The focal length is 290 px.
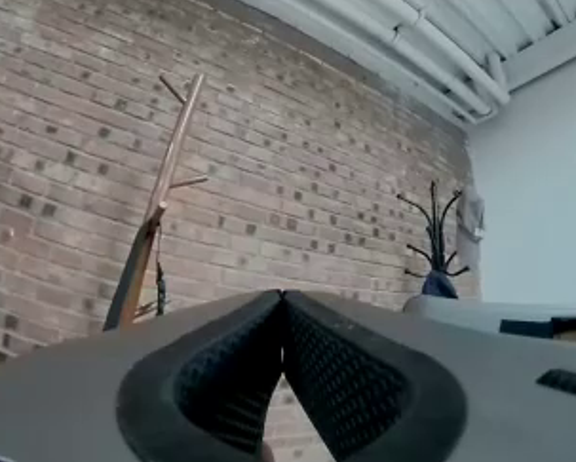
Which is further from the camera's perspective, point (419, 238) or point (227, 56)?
point (419, 238)

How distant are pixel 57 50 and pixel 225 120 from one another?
69.1cm

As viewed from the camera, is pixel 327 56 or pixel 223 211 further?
pixel 327 56

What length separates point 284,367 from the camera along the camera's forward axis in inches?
4.64

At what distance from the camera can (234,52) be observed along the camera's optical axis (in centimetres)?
108.4

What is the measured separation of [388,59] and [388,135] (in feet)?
1.536

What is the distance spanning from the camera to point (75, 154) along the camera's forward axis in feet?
2.459

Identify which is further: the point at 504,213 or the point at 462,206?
the point at 504,213

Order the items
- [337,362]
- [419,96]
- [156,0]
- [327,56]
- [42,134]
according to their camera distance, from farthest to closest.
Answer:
[419,96]
[327,56]
[156,0]
[42,134]
[337,362]

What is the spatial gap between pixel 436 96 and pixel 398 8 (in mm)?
778

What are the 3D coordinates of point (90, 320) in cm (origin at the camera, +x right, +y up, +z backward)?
(-56.0, -28.5, -74.9)

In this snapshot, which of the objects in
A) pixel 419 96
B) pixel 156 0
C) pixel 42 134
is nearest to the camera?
pixel 42 134

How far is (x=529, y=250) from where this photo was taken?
5.300 ft

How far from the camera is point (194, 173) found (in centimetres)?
94.8

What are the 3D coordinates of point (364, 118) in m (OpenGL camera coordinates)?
(0.417, 0.590, -1.430)

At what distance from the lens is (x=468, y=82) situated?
1689mm

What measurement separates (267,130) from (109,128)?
1.977 feet

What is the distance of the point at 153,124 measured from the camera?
0.883 metres

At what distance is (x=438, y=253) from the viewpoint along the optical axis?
112.4 cm

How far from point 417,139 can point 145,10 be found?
166.5cm

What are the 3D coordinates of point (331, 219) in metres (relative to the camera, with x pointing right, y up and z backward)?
(0.185, 0.045, -1.221)

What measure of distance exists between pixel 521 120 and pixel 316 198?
1782 millimetres

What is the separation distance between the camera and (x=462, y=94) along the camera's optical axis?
1557 millimetres
